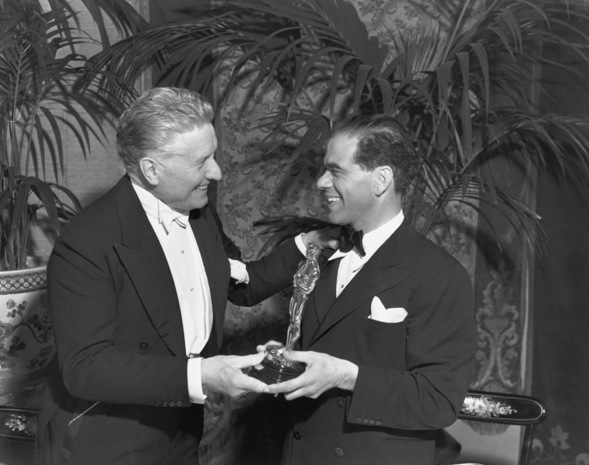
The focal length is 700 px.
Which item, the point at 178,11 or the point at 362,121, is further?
the point at 178,11

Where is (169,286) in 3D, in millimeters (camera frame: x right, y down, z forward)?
(-331, 143, 1845)

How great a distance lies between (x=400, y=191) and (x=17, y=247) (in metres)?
1.67

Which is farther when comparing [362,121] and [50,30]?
[50,30]

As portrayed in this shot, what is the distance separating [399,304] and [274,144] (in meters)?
1.57

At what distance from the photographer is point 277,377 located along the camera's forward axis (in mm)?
1649

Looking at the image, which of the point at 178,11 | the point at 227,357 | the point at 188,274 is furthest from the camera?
the point at 178,11

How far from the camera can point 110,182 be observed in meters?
3.19

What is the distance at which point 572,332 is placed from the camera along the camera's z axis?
3.18m

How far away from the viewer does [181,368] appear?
5.51 ft

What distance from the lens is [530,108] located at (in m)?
3.05

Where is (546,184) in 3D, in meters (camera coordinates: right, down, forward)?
(1.14, -0.22, 3.15)

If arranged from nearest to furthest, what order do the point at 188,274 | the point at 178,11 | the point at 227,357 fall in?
the point at 227,357 < the point at 188,274 < the point at 178,11

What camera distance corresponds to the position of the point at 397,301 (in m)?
1.82

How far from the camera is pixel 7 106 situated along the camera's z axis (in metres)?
2.86

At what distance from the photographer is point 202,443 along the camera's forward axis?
3.35 meters

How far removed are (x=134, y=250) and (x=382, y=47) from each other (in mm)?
1432

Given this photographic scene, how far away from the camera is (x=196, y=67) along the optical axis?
2607mm

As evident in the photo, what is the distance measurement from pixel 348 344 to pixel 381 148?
21.0 inches

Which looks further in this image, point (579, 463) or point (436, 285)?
point (579, 463)

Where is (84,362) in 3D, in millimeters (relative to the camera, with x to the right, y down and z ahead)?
(-506, 311, 1676)

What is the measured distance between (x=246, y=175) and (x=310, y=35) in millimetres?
815

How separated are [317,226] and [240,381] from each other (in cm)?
132
